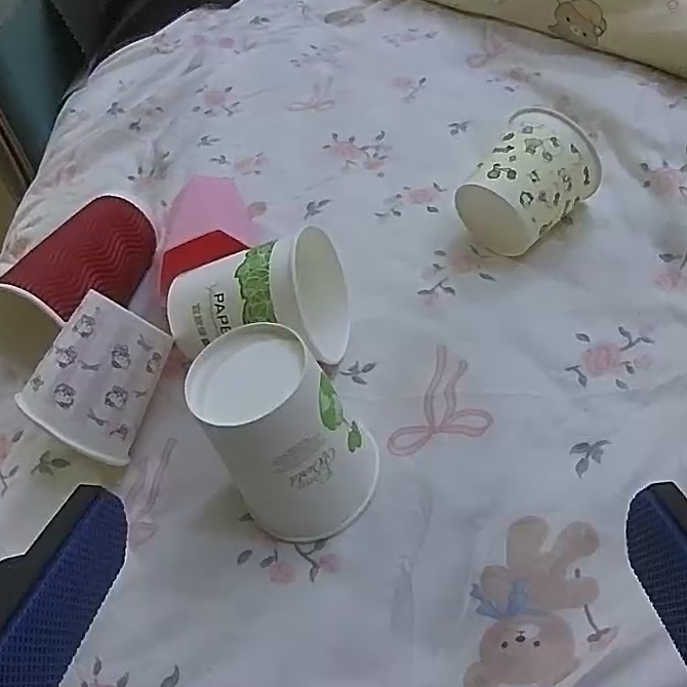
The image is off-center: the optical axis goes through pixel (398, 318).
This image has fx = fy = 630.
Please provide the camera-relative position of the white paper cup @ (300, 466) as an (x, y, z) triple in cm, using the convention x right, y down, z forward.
(-3.0, 6.1, 24.8)
